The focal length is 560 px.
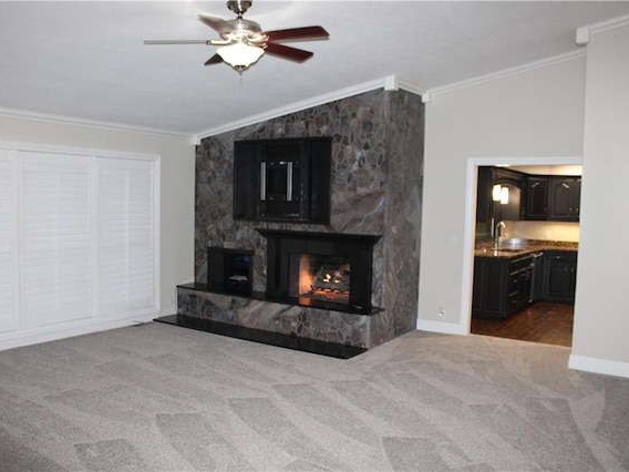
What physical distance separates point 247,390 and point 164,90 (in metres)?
2.89

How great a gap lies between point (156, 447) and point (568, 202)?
746 centimetres

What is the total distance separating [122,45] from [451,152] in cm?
380

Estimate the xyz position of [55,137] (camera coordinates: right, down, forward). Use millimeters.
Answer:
(-2661, -1008, 5726)

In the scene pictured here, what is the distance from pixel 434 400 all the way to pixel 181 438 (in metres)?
1.94

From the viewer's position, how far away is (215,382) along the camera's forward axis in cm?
467

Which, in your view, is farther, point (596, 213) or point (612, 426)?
point (596, 213)

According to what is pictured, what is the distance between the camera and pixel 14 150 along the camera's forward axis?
5.38 metres

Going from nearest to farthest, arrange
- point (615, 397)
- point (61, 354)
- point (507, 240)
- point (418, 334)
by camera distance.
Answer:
point (615, 397)
point (61, 354)
point (418, 334)
point (507, 240)

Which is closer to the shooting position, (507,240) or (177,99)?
(177,99)

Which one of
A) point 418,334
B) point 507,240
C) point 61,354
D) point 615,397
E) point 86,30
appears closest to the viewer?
point 86,30

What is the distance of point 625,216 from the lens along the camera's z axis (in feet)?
16.0

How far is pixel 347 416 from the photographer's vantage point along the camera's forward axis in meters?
4.02

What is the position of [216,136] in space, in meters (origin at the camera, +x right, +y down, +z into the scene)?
(-1.25, -1.27, 7.14)

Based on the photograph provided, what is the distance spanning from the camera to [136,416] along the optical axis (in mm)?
3933

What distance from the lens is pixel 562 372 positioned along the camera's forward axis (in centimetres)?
508

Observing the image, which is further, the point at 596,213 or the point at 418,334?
the point at 418,334

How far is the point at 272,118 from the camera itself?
6617 millimetres

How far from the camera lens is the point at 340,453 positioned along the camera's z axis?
3434mm

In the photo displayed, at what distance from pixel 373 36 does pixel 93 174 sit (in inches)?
135

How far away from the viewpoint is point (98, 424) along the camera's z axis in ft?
12.4

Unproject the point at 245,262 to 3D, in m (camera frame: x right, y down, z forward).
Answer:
(-0.89, 0.33, 7.16)

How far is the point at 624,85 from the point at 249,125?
3966 millimetres
